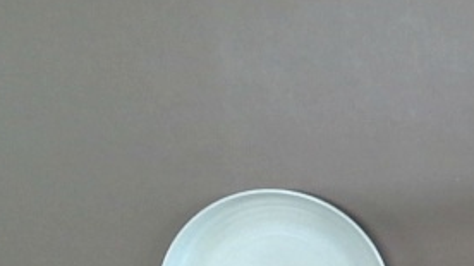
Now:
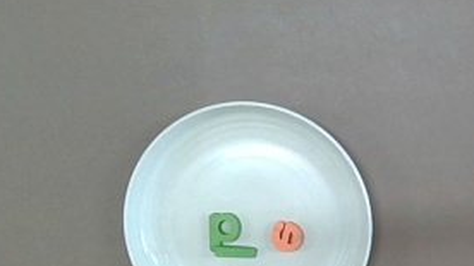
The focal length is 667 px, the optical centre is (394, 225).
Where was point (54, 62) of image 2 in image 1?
[90, 152]
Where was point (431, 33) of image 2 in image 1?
[446, 117]
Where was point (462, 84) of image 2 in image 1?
out of view
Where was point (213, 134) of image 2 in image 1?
[240, 217]
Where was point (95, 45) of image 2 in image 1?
[128, 136]
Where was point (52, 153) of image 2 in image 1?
[89, 237]
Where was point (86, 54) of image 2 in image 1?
[120, 144]
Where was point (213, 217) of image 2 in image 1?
out of view
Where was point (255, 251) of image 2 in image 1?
out of view
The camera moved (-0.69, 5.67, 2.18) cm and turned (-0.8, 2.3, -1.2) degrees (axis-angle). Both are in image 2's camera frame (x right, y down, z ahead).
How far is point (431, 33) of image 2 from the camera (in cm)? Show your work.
Same point in image 1: (446, 117)
Lens distortion: small
Corrected for the turn = (446, 117) rotated by (0.8, -2.3, 1.2) degrees = (422, 109)
Disparity in y = 109 - 33 = 76 px
Pixels from centre = 109 - 225 = -116 px
Depth = (focal length * move down - pixels from centre * move ahead) / disparity = (667 * 5.67 - (-116) * 2.18) / 76 = (3781.89 - (-252.88)) / 76 = 4034.77 / 76 = 53.1 cm
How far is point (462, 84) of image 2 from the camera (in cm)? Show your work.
Same point in image 1: out of view, so can't triangulate
Estimated depth ≈ 53.7 cm
